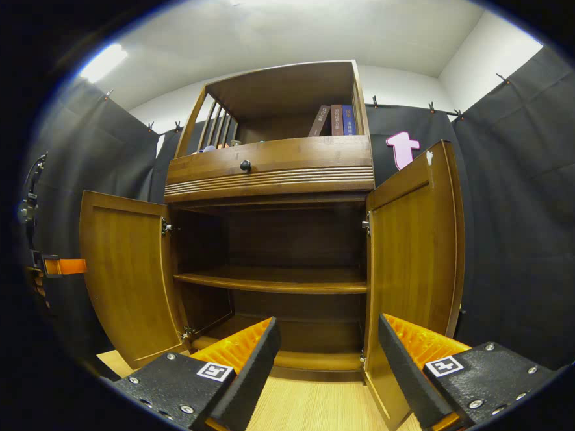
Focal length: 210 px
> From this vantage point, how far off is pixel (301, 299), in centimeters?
82.3
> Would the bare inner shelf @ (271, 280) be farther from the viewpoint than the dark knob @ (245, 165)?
yes
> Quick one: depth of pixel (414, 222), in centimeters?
19.8
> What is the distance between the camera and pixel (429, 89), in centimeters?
150.8
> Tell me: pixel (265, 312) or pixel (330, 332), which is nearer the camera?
pixel (330, 332)
